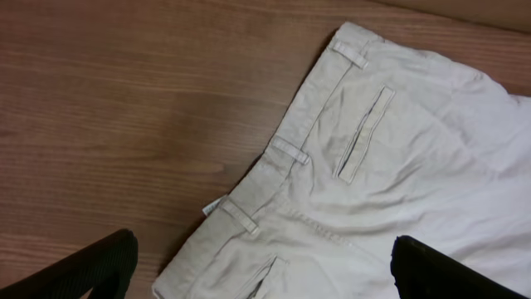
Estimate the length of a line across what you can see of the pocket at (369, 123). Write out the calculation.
Real span ≈ 14.1 cm
Edges: (342, 179), (387, 87)
Apparent span = √((387 - 342)² + (179 - 87)²) = 102 px
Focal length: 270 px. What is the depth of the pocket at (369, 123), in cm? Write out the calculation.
Depth = focal length × real span / apparent span = 270 × 14.1 / 102 = 37.3 cm
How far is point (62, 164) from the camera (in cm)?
32.7
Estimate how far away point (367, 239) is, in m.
0.359
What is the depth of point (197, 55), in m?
0.348
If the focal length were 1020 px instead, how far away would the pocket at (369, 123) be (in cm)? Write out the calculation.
Depth = focal length × real span / apparent span = 1020 × 14.1 / 102 = 141.0 cm
